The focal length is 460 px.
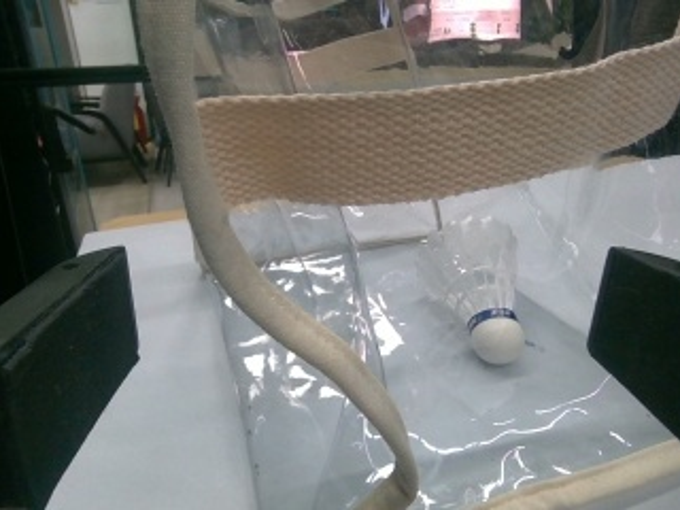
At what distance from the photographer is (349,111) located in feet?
0.296

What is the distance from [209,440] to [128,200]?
295.8 cm

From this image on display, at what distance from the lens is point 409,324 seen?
0.281m

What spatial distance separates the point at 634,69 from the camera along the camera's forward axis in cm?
10.2

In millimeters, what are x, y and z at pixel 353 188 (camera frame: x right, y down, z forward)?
(3, -14, 99)

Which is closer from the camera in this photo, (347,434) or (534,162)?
(534,162)

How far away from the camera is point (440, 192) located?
10.1 centimetres

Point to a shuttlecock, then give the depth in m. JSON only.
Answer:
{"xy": [483, 290], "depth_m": 0.275}

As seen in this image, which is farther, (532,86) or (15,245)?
(15,245)

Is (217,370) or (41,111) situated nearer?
(217,370)

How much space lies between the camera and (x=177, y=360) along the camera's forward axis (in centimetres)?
24.7

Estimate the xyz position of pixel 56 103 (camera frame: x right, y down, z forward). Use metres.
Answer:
(-0.900, -0.483, 1.404)

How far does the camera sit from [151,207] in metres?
2.716

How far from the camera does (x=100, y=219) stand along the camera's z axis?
2519 mm

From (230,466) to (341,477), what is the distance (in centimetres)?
4.5

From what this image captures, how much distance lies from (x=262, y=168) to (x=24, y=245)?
4.433 ft

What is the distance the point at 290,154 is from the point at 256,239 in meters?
0.248

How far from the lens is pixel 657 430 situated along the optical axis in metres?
0.208
